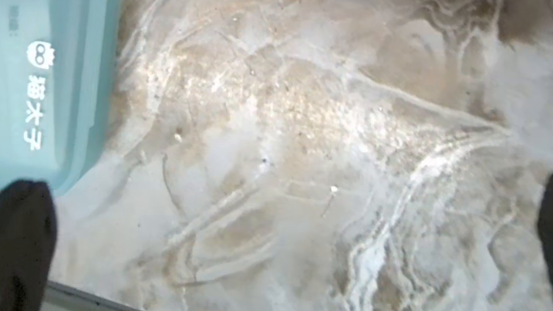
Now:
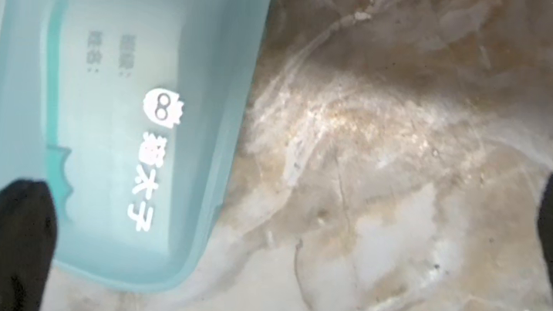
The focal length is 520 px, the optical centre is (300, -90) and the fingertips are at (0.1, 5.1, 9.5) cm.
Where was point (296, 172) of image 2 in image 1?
[156, 102]
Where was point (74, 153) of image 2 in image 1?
out of view
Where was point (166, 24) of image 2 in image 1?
out of view
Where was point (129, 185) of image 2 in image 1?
[23, 117]
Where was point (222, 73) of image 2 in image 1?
[85, 28]
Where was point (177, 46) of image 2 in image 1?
[49, 10]
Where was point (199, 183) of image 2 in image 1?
[73, 110]
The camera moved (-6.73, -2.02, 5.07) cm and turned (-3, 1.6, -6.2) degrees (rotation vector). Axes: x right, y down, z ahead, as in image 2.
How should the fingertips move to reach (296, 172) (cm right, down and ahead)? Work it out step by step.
In image 1: (156, 102)
Lens distortion: small
With the camera's turn undone = (156, 102) rotated by (3, -1.6, 6.2) degrees = (125, 56)
Shift in x = 125 - 296 = -171 px
Pixels from centre = 125 - 300 = -175 px
Depth = (focal length · move right - pixels from centre · move ahead) / shift = (520 · (-6.73) - (-175) · 5.07) / (-171) = (-3499.6 - (-887.25)) / (-171) = -2612.35 / (-171) = 15.3 cm
Right of the camera ≈ -0.1 cm
Down from the camera ≈ 7.2 cm
Offset = (right, down, depth) - fingertips = (-0.1, 7.2, 15.3) - (0.1, 5.1, 9.5) = (-0.2, 2.1, 5.8) cm
Is that point where the fingertips would close? no
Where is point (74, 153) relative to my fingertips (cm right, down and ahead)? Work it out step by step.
In image 1: out of view, so can't triangulate
Estimated depth ≈ 14.4 cm
Right of the camera ≈ -6.3 cm
Down from the camera ≈ 6.3 cm
Offset = (right, down, depth) - fingertips = (-6.3, 6.3, 14.4) - (0.1, 5.1, 9.5) = (-6.4, 1.2, 4.9) cm
Is that point where the fingertips would close? no
